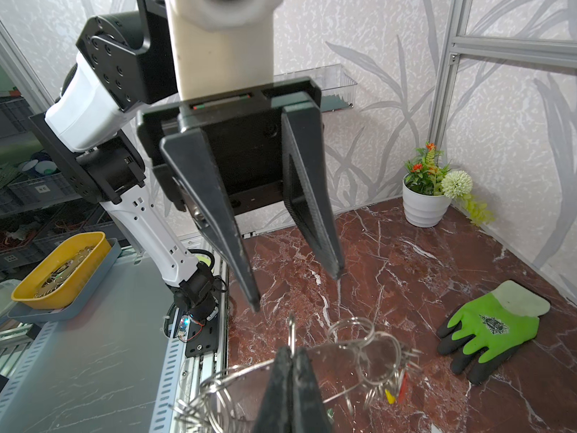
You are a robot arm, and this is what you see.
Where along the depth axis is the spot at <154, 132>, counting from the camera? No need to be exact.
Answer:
127 mm.
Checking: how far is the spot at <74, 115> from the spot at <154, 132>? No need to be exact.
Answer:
236 mm.
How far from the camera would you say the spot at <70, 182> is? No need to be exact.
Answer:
358 mm.
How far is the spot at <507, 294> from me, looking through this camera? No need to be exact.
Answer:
505 mm.
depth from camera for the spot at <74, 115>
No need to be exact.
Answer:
275 mm.
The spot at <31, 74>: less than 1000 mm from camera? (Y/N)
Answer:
Y.
